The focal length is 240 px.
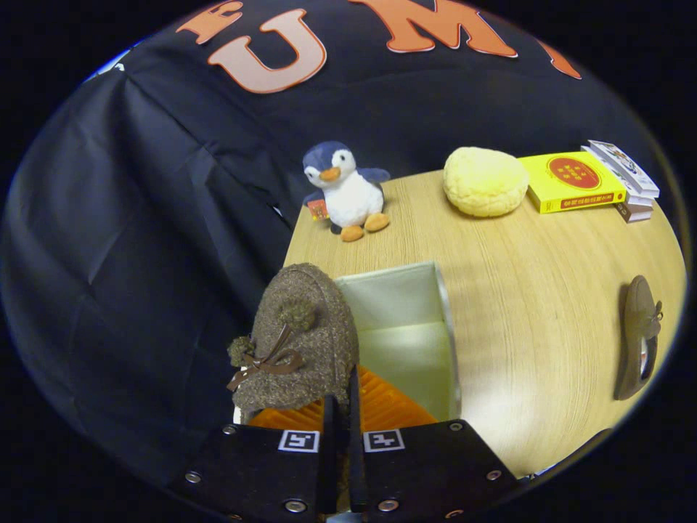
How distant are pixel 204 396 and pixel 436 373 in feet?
2.285

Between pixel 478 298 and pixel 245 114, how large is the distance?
2.650ft

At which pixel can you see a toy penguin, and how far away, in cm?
[345, 190], 44.0 cm

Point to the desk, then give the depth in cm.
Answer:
(539, 304), 27.0 cm

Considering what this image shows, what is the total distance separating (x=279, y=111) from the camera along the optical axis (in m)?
0.534

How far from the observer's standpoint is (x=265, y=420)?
0.247 feet

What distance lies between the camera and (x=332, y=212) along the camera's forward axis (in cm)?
47.6

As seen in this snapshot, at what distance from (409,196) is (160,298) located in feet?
2.421

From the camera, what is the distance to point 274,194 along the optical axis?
0.809 m

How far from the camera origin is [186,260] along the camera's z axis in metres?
0.643

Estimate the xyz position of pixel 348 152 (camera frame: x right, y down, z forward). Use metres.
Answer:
(0.002, -0.235, 0.404)

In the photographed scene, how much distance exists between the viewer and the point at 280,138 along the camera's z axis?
63.1 centimetres

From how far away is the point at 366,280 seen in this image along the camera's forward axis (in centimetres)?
22.6

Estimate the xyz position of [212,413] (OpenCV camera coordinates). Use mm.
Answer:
(-435, 553, 516)

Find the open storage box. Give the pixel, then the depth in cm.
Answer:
(412, 330), 31.6 cm

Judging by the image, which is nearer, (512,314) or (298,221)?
(512,314)

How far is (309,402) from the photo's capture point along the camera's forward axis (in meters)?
0.092

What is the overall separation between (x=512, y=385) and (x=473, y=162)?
413 mm

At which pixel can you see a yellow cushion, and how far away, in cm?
(485, 181), 33.5 cm

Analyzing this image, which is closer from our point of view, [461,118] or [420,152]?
[461,118]

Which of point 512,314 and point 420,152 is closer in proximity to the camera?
point 512,314
